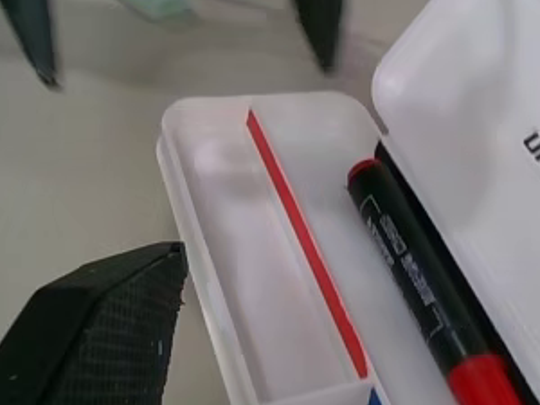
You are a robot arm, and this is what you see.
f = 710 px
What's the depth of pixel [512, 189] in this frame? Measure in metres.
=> 0.239
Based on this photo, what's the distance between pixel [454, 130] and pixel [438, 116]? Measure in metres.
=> 0.010
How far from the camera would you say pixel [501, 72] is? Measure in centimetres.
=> 24.9
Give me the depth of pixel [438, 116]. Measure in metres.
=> 0.269
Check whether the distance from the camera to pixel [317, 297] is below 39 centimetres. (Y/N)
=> Y.
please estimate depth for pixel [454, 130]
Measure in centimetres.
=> 26.2
